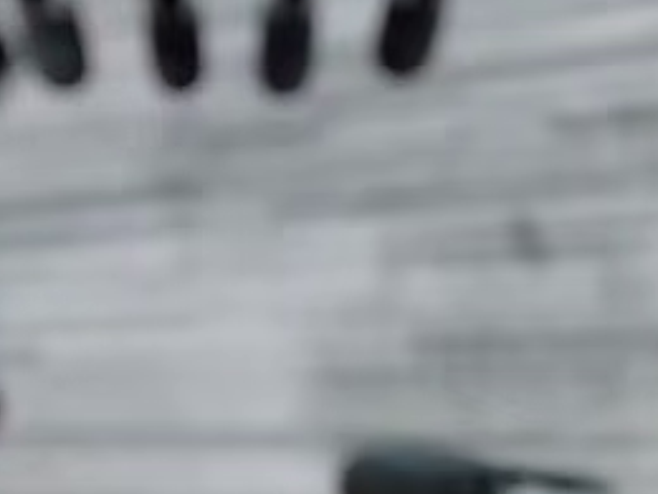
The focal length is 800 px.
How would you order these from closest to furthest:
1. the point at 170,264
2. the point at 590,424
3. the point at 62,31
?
the point at 62,31 < the point at 590,424 < the point at 170,264

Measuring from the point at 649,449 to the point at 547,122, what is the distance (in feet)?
0.865

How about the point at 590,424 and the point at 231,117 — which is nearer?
the point at 590,424

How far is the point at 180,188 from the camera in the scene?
2.361ft

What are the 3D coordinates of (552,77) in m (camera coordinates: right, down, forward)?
(0.186, -0.143, 0.693)

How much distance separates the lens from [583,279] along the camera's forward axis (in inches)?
25.38

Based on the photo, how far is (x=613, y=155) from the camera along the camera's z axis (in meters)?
0.667

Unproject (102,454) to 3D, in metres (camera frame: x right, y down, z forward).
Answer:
(-0.192, 0.176, 0.665)

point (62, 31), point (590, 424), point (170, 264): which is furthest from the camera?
point (170, 264)

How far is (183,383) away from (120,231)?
15.4 centimetres

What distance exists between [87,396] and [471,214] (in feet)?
1.190

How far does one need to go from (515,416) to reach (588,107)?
0.259 m

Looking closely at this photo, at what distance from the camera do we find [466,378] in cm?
63.8

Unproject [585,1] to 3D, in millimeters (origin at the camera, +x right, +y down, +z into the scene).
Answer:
(218, -211, 708)

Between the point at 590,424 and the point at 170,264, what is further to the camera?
the point at 170,264

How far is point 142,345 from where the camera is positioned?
684 mm

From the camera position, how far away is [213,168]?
2.360 ft

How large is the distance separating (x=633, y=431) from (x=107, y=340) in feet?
1.394

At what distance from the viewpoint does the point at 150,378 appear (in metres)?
0.675

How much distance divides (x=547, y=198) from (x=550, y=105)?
0.083 meters

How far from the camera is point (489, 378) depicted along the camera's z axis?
2.085ft

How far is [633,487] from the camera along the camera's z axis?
1.966ft
